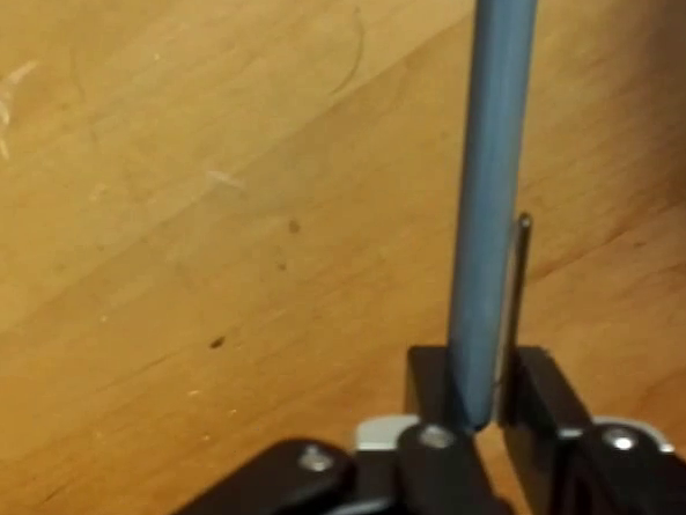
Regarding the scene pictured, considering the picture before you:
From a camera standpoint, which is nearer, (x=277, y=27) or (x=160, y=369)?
(x=277, y=27)

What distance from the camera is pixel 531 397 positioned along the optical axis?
5.79 inches

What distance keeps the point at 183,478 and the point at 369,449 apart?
0.22m

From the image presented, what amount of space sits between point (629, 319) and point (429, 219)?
78mm

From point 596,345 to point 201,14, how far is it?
0.547 ft

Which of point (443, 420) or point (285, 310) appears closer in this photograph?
point (443, 420)

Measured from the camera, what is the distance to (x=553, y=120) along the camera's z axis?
25.0 centimetres

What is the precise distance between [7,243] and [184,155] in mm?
70

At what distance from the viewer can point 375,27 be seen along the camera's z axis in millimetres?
238

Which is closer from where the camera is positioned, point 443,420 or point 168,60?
point 443,420

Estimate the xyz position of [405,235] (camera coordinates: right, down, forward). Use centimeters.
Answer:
(2.0, -0.7, 27.1)

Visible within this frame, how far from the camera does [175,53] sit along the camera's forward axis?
24.3 cm

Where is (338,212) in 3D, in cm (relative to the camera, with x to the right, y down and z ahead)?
(-0.2, -1.4, 26.8)

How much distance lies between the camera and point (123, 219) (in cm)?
27.2

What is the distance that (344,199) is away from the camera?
0.870 feet

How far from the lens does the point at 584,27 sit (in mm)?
236

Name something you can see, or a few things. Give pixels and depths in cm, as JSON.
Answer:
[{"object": "pen", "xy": [498, 102], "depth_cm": 14.1}]

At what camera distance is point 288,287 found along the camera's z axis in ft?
0.93
